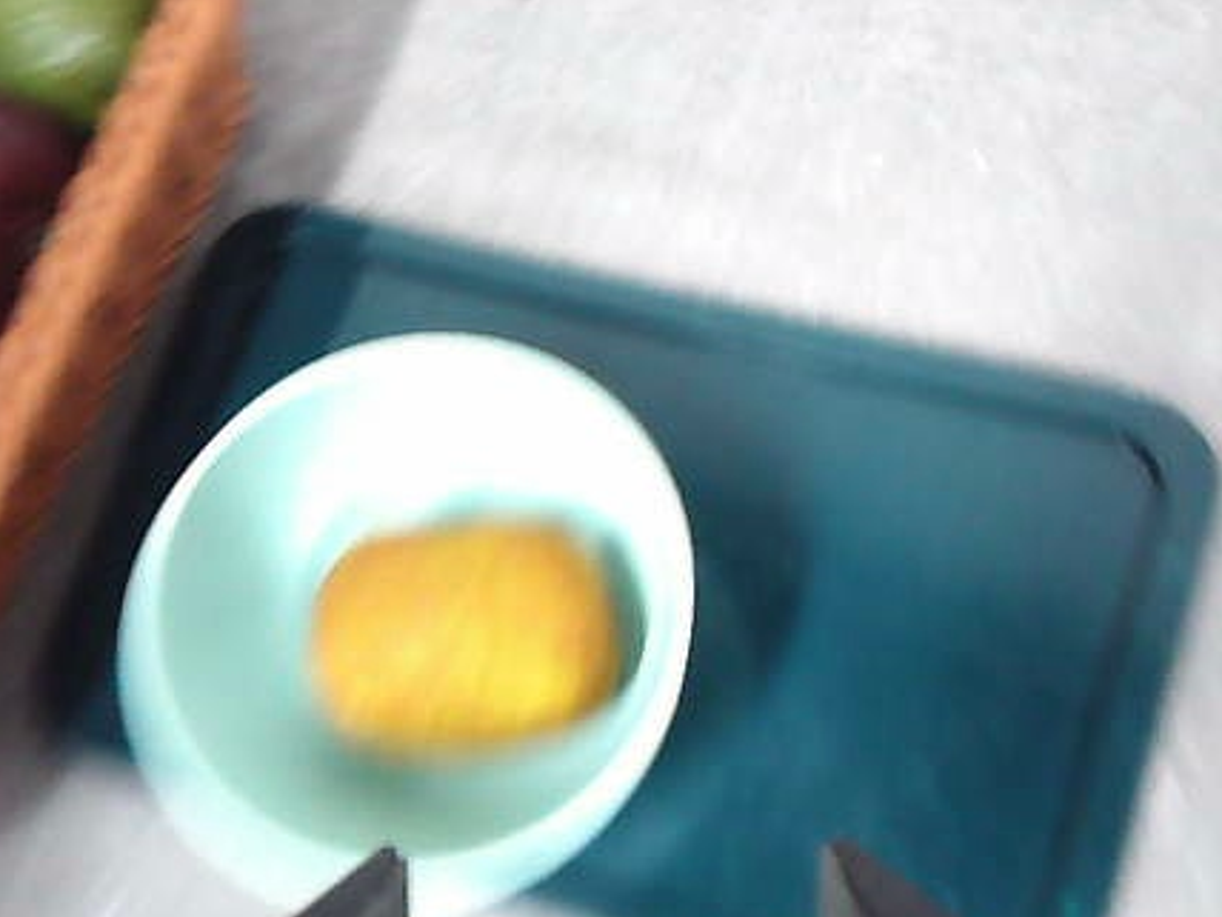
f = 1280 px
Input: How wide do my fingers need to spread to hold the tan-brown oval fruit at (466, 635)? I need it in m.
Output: It measures about 0.07m.
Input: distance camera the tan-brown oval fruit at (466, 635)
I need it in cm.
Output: Maybe 27cm.
